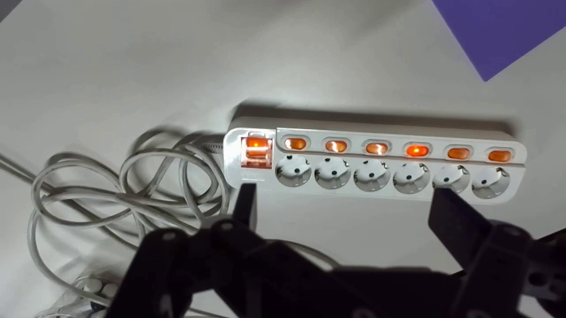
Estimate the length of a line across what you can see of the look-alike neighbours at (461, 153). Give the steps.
Real size ≈ 2.3 cm
Endpoints: (447, 152), (470, 154)
Size in the image = √((470 - 447)² + (154 - 152)²) = 23 px
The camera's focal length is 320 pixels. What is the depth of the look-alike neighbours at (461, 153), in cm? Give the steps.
Depth = focal length · real size / size in the image = 320 · 2.3 / 23 = 32.0 cm
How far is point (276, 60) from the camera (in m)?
0.335
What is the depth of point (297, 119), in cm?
35.4
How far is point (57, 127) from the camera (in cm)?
37.5
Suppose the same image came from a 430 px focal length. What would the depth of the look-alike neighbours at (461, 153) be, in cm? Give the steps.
Depth = focal length · real size / size in the image = 430 · 2.3 / 23 = 43.0 cm
